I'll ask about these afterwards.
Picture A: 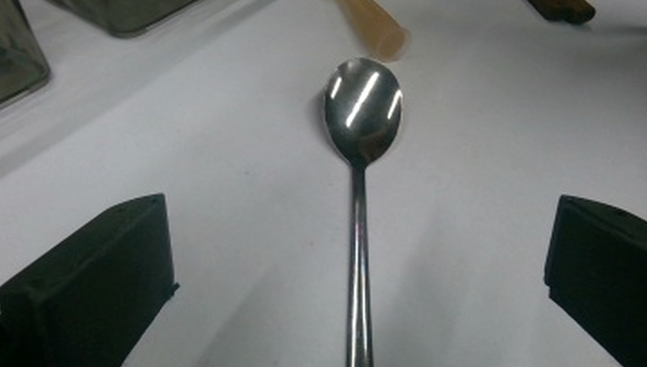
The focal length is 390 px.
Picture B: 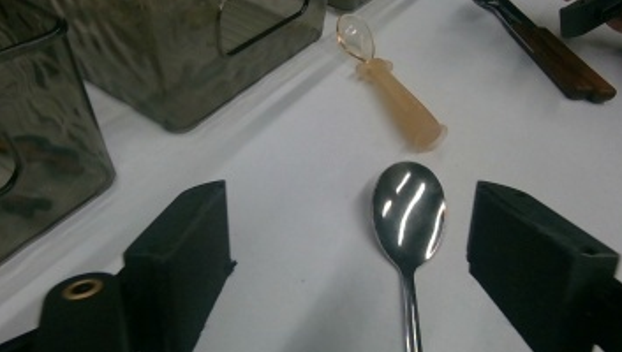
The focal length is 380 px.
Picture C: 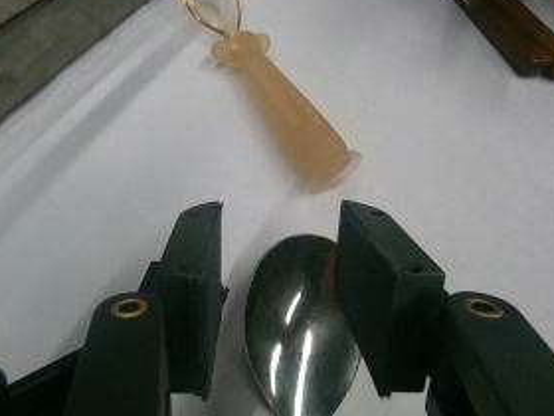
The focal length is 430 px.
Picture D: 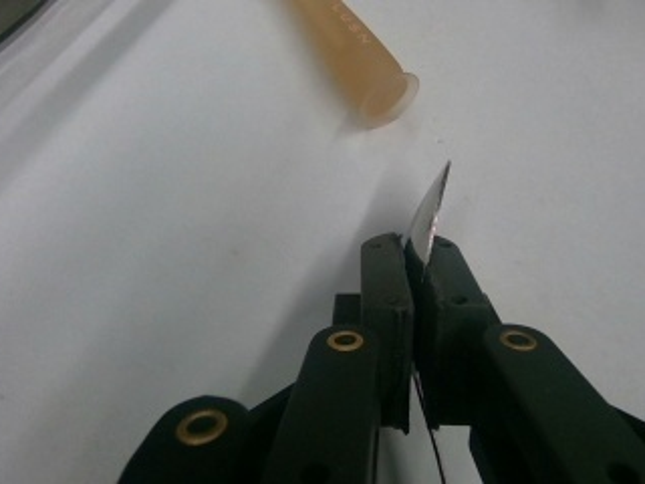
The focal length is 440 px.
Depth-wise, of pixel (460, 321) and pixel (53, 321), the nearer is pixel (460, 321).
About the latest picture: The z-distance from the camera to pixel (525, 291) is 4.7 in.
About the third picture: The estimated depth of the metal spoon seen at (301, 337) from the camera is 4.0 in.
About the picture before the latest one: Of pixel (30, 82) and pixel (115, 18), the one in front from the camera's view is pixel (30, 82).
